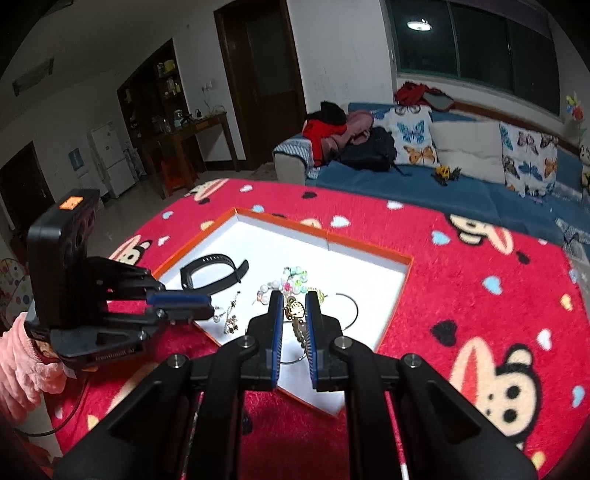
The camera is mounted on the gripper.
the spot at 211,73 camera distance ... 193.0 cm
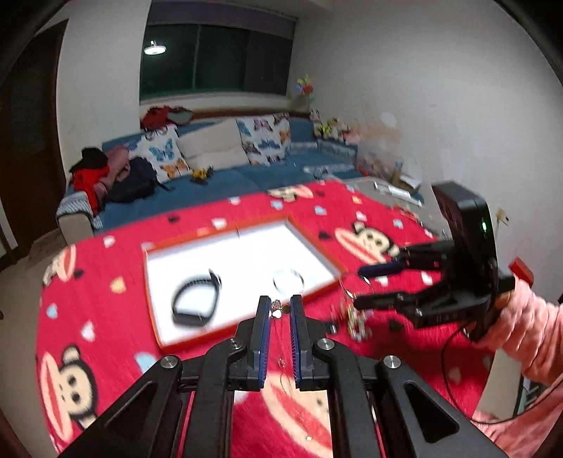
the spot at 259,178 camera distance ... 157.4 cm
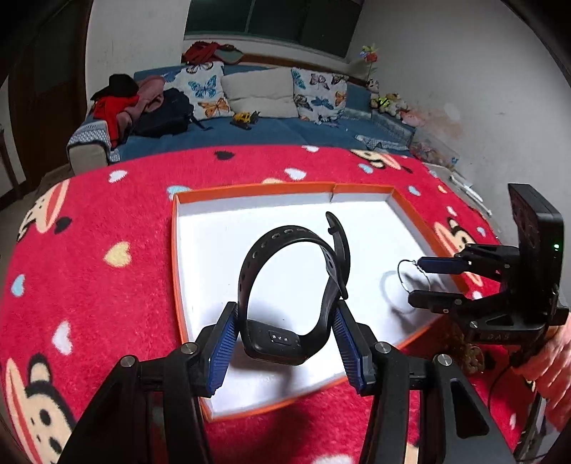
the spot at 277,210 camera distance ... 24.3 cm
